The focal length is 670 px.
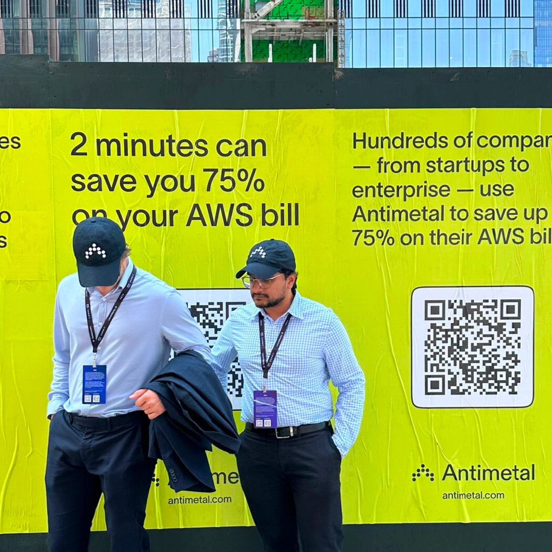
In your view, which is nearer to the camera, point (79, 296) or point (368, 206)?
point (79, 296)

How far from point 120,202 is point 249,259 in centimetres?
101

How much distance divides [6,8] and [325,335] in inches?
2516

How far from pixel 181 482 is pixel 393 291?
1.55 metres

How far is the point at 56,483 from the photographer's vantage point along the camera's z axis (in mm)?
3005

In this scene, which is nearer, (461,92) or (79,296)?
(79,296)

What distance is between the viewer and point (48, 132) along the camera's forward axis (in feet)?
11.8

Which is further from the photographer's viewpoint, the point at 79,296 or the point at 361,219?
the point at 361,219

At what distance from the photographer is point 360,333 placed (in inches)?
143

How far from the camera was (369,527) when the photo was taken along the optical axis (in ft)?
11.9

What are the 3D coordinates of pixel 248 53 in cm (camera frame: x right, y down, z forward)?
(-138, -1105, 3416)

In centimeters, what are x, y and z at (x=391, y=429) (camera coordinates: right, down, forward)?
(63, 84, 364)

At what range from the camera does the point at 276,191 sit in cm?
365

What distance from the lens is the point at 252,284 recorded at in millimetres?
2929

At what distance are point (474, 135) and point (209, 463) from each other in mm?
2272

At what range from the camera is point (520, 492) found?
365cm

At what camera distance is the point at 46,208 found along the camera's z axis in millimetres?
3595

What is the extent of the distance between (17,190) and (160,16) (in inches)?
2262

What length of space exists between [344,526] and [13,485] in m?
1.81

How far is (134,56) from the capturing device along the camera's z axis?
56865 mm

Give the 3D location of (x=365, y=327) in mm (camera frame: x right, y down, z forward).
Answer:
(489, 282, 3649)
